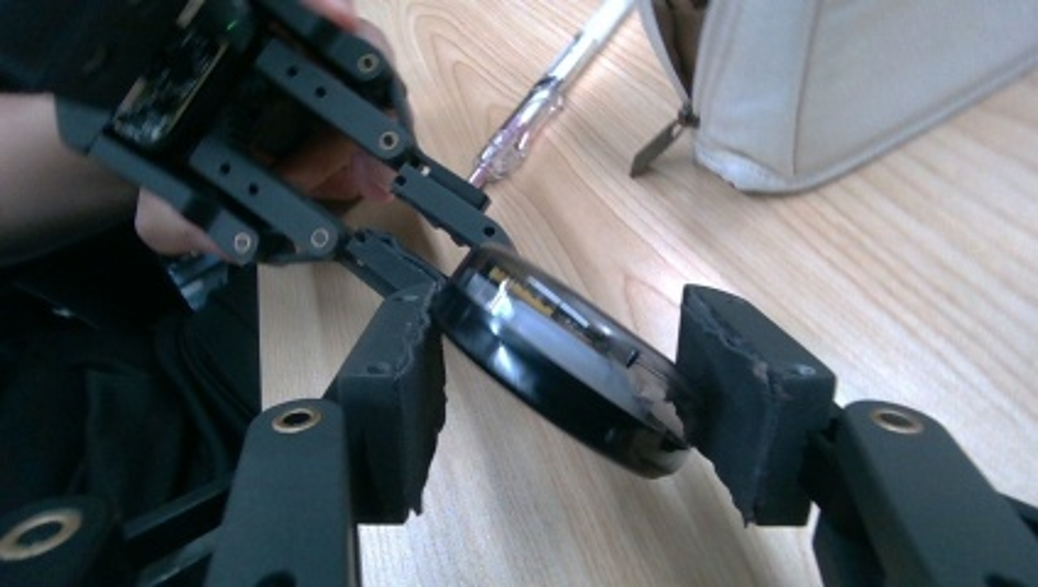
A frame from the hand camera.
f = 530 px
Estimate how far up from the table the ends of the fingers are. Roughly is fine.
0.04 meters
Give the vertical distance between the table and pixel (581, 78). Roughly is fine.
0.00 meters
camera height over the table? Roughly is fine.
0.13 meters
